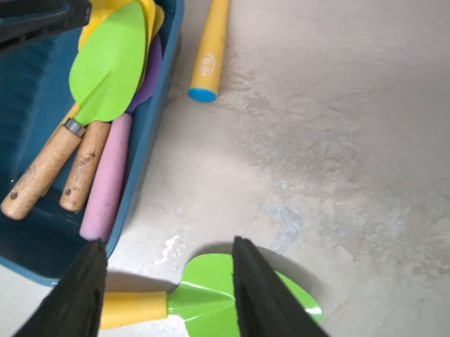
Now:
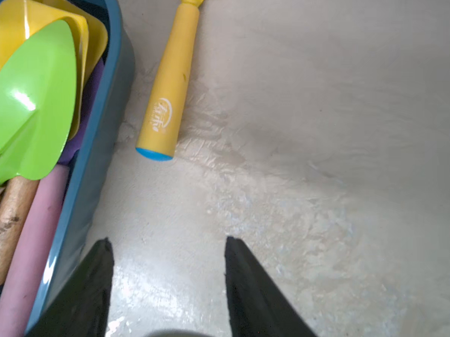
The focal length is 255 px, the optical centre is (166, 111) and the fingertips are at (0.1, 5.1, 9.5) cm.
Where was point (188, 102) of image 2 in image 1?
[224, 64]
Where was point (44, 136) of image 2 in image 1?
[116, 89]
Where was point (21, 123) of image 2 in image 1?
[98, 81]
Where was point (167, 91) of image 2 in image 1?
[210, 49]
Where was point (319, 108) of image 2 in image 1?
[325, 61]
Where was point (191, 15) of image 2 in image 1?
out of view
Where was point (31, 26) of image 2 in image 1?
[108, 9]
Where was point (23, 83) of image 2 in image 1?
[102, 51]
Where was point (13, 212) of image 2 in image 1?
[91, 149]
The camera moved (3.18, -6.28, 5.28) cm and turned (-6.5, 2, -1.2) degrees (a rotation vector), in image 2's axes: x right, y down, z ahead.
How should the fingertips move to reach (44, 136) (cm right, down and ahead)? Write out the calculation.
Match in image 1: (116, 89)
Lens distortion: small
With the camera's turn undone = (116, 89) rotated by (6.5, -2, 1.2) degrees = (107, 58)
Parallax in y = 58 − 136 = -78 px
Pixels from centre = 58 − 111 = -53 px
Depth = (focal length × move down − pixels from centre × move ahead) ÷ parallax = (255 × (-6.28) − (-53) × 5.28) ÷ (-78) = (-1601.4 − (-279.84)) ÷ (-78) = -1321.56 ÷ (-78) = 16.9 cm
Right of the camera ≈ -8.1 cm
Down from the camera ≈ 1.5 cm
Offset = (right, down, depth) − fingertips = (-8.1, 1.5, 16.9) − (0.1, 5.1, 9.5) = (-8.2, -3.6, 7.4) cm
Between the fingers? no
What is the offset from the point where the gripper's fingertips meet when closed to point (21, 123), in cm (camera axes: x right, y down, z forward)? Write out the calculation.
Match in image 1: (98, 81)
Lens distortion: small
With the camera's turn undone = (98, 81) rotated by (6.5, -2, 1.2) degrees = (88, 49)
Parallax in y = 49 − 123 = -74 px
Pixels from centre = 49 − 111 = -62 px
Depth = (focal length × move down − pixels from centre × move ahead) ÷ parallax = (255 × (-6.28) − (-62) × 5.28) ÷ (-74) = (-1601.4 − (-327.36)) ÷ (-74) = -1274.04 ÷ (-74) = 17.2 cm
Right of the camera = (x − centre x) × depth ÷ focal length = (21 − 166) × 17.2 ÷ 255 = -9.8 cm
Down from the camera = (y − centre y) × depth ÷ focal length = (123 − 111) × 17.2 ÷ 255 = 0.8 cm
Offset = (right, down, depth) − fingertips = (-9.8, 0.8, 17.2) − (0.1, 5.1, 9.5) = (-9.9, -4.3, 7.7) cm
Between the fingers? no
